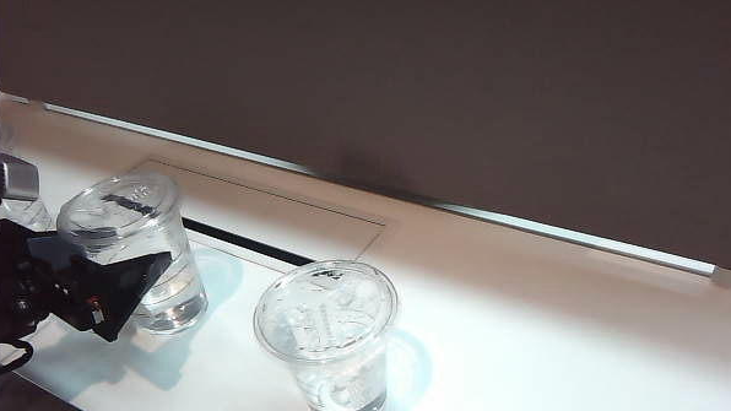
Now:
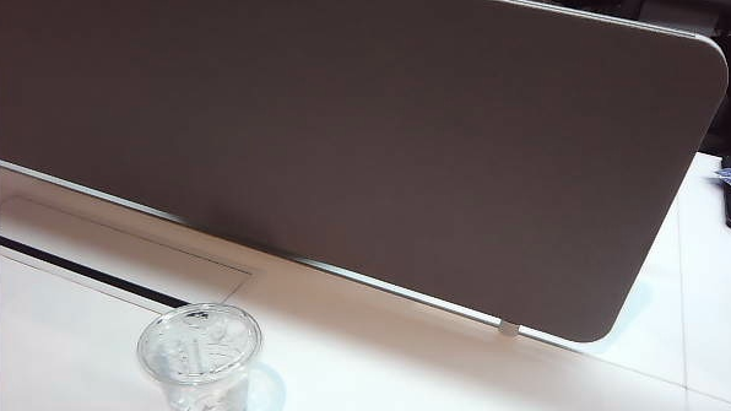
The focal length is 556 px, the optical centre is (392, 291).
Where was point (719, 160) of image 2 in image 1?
out of view
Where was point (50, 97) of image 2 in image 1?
[165, 44]
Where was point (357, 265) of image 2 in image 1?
[511, 206]
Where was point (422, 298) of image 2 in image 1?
[597, 244]
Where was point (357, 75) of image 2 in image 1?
out of view
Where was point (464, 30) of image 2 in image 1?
out of view
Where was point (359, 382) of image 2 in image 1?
[523, 352]
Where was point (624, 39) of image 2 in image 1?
out of view
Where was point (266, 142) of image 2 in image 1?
[395, 59]
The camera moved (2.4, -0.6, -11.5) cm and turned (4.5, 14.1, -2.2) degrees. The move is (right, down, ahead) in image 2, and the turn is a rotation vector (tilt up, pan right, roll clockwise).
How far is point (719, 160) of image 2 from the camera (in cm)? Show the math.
Match in image 1: out of view, so can't triangulate
Depth by eye ≈ 113.4 cm
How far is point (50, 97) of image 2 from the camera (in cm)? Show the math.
Match in image 1: (165, 44)
Lens distortion: small
Corrected for the turn = (165, 44) rotated by (-4.5, -14.1, 2.2) degrees = (6, 52)
Disparity in y = 52 − 97 = -45 px
Pixels from centre = 52 − 291 = -239 px
Depth = (focal length × move down − pixels from centre × move ahead) / disparity = (556 × (-0.6) − (-239) × (-11.5)) / (-45) = (-333.6 − 2748.5) / (-45) = -3082.1 / (-45) = 68.5 cm
